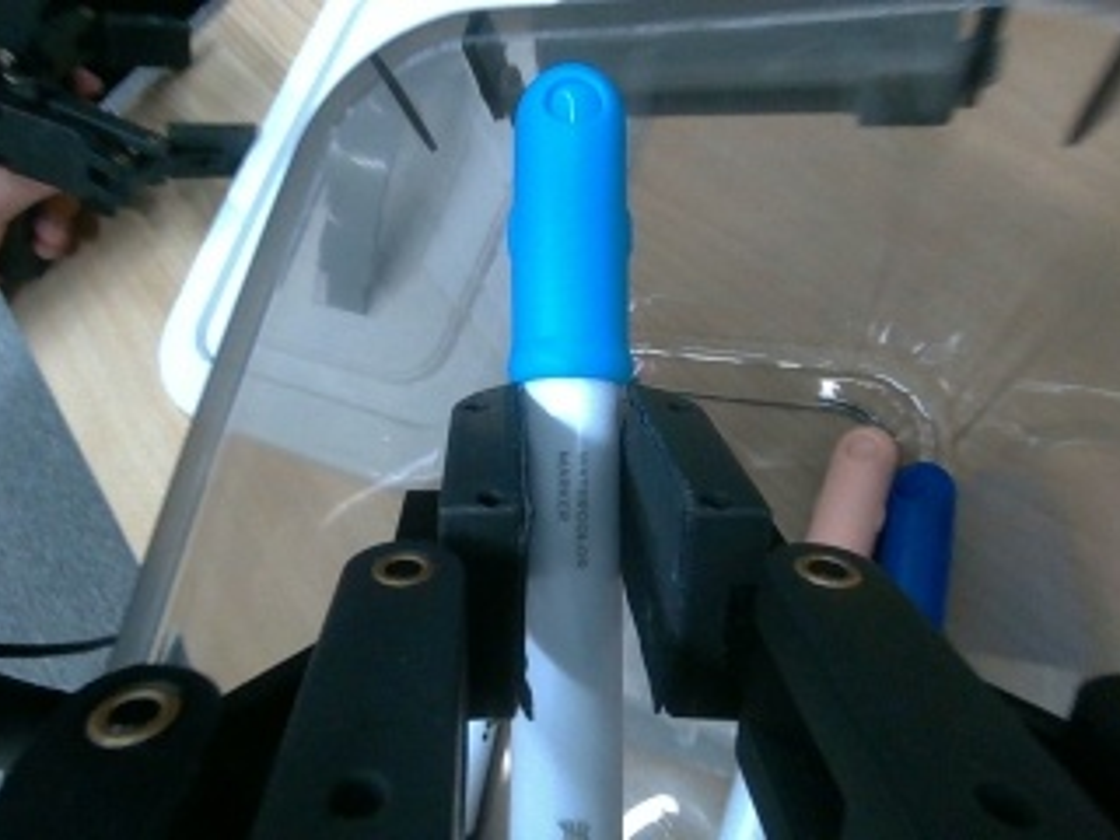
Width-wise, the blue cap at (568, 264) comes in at 2 centimetres.
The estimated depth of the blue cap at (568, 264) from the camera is 11 centimetres.
